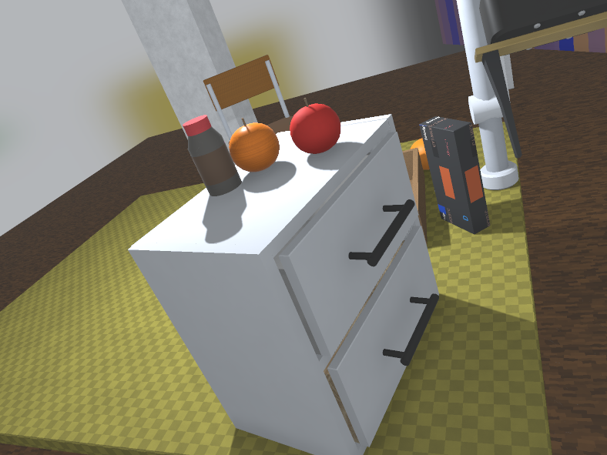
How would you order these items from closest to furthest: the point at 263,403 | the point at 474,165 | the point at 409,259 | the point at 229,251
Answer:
the point at 229,251
the point at 263,403
the point at 409,259
the point at 474,165

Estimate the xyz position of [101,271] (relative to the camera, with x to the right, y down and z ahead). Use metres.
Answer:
(-0.554, 0.120, 1.278)

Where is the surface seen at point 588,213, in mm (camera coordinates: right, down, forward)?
(1134, -55, 1856)

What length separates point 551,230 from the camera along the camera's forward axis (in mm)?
1844

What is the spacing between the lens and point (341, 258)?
48.2 cm

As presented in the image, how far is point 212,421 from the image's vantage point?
2.178 feet

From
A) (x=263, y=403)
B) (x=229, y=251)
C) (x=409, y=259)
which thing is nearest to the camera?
(x=229, y=251)

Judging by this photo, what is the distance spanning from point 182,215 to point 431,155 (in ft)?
1.619

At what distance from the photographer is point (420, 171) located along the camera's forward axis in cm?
103.7

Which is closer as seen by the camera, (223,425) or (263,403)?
(263,403)

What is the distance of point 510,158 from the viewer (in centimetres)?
104.0

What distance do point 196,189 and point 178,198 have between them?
0.067 m

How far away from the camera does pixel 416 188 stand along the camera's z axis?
2.967 ft

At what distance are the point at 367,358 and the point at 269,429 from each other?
0.168 m

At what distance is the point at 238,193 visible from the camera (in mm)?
543

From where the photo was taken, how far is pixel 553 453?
3.669 ft

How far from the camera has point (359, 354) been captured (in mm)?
510

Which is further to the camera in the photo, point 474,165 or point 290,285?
point 474,165

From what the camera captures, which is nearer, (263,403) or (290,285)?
(290,285)

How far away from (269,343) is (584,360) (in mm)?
1196

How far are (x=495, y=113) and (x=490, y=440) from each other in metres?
0.599

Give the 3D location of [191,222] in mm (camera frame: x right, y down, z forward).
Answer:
(-124, -6, 515)

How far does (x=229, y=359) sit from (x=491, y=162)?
67.0 cm
